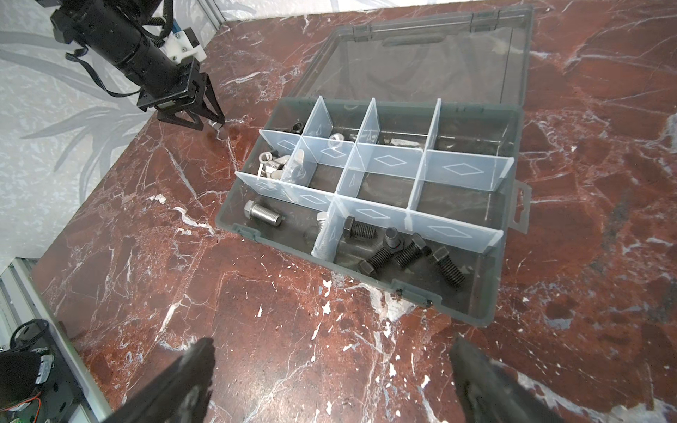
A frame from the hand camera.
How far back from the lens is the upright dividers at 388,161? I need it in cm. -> It's 27.2 cm away.
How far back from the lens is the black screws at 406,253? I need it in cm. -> It's 24.1 cm away.
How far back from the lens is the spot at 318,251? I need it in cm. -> It's 23.7 cm away.
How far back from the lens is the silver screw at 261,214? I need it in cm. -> It's 31.6 cm away.
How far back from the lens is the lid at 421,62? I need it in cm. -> It's 35.6 cm away.
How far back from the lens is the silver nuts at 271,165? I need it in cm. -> It's 32.1 cm away.
